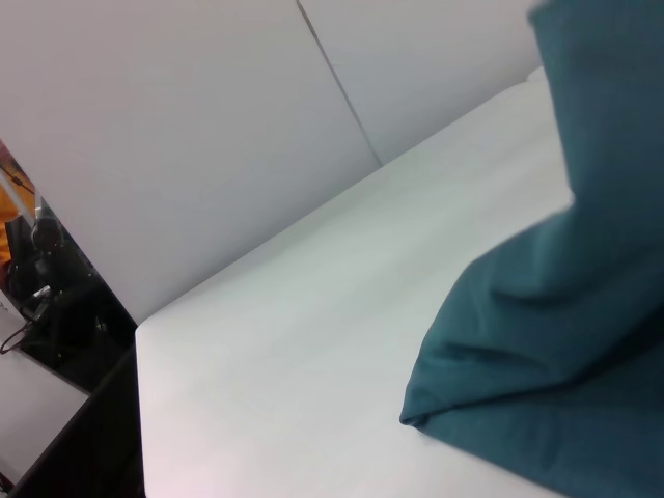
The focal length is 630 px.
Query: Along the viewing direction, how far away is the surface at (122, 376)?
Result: Approximately 71.6 centimetres.
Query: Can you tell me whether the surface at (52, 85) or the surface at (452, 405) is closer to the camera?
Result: The surface at (452, 405).
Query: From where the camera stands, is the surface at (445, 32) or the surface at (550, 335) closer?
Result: The surface at (550, 335).
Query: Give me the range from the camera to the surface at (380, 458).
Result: Approximately 31.7 centimetres.
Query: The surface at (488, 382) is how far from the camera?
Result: Approximately 32.0 centimetres.
